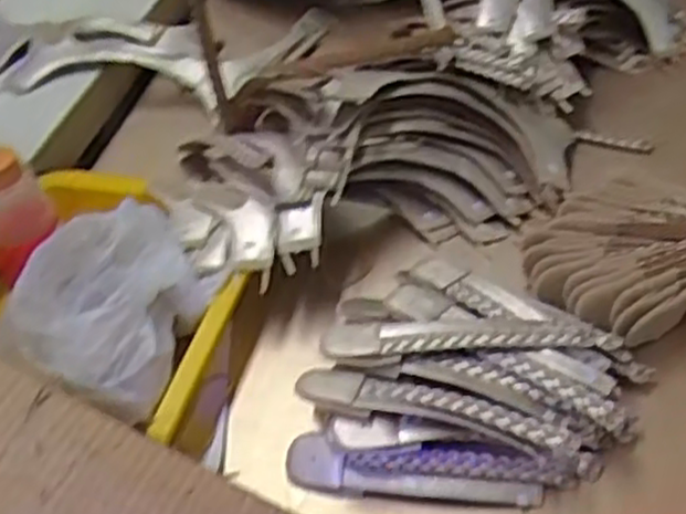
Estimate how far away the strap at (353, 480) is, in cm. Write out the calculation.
Endpoints: (287, 452), (538, 507)
True span ≈ 14.2 cm
Span in the image = √((538 − 287)² + (507 − 452)²) = 257 px
Focal length ≈ 850 px
Distance from the camera = focal length × true span / span in the image = 850 × 14.2 / 257 = 47.0 cm
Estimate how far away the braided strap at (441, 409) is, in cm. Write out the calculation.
Endpoints: (297, 380), (579, 442)
True span ≈ 15.8 cm
Span in the image = √((579 − 297)² + (442 − 380)²) = 289 px
Distance from the camera = focal length × true span / span in the image = 850 × 15.8 / 289 = 46.5 cm
